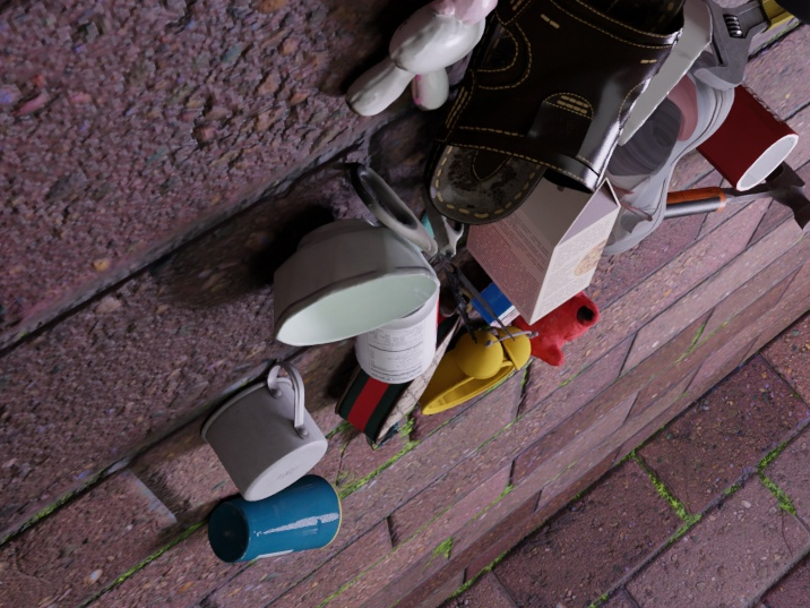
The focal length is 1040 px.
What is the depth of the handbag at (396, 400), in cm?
100.0
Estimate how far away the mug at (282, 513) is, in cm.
105.8
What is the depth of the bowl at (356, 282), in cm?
72.8
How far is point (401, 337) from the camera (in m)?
0.82
